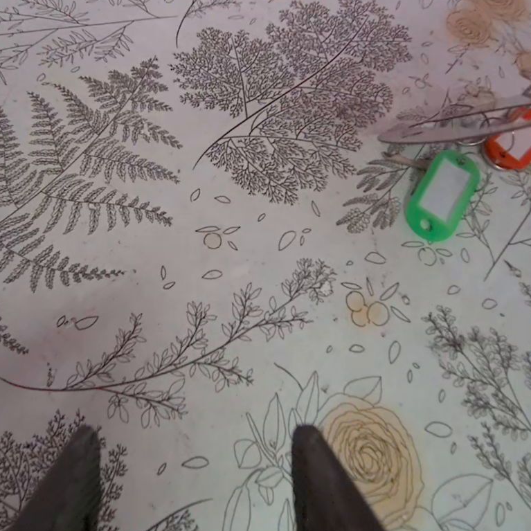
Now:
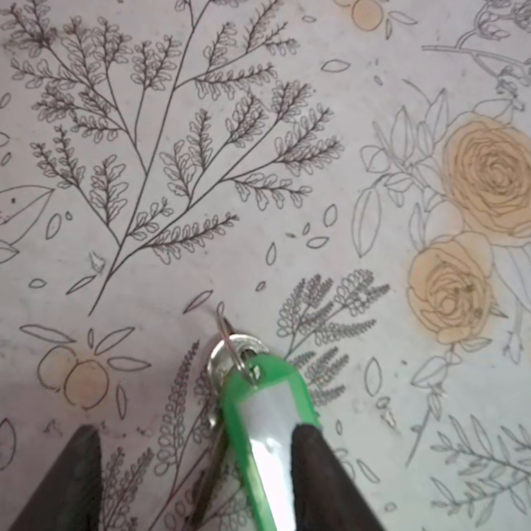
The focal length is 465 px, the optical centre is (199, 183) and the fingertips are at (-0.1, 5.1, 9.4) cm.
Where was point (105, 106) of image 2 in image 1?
[511, 406]
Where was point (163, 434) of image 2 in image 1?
out of view
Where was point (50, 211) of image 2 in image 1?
[494, 500]
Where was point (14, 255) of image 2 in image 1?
out of view
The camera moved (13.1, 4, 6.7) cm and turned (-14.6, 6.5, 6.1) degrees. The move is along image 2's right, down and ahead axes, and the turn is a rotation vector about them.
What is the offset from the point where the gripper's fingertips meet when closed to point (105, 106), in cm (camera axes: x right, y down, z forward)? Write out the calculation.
Match in image 1: (511, 406)
Lens distortion: small
Corrected for the turn = (511, 406) rotated by (14.6, -6.5, -6.1) degrees = (434, 238)
Shift in x = 434 - 105 = 329 px
Pixels from centre = 434 - 199 = 235 px
Depth = (focal length * move right - pixels from centre * move ahead) / shift = (465 * 13.1 - 235 * 6.7) / 329 = (6091.5 - 1574.5) / 329 = 4517 / 329 = 13.7 cm
Right of the camera ~ -2.8 cm
Down from the camera ~ -2.1 cm
From the fingertips = (right, down, depth) - fingertips = (-2.8, -2.1, 13.7) - (-0.1, 5.1, 9.4) = (-2.7, -7.2, 4.3) cm
Would the fingertips close on that exact spot? no
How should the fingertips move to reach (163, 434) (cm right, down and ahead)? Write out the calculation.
Match in image 1: out of view, so can't triangulate
Estimated depth ~ 11.4 cm
Right of the camera ~ -0.9 cm
Down from the camera ~ 5.7 cm
From the fingertips = (right, down, depth) - fingertips = (-0.9, 5.7, 11.4) - (-0.1, 5.1, 9.4) = (-0.8, 0.6, 2.0) cm
Would the fingertips close on that exact spot? no
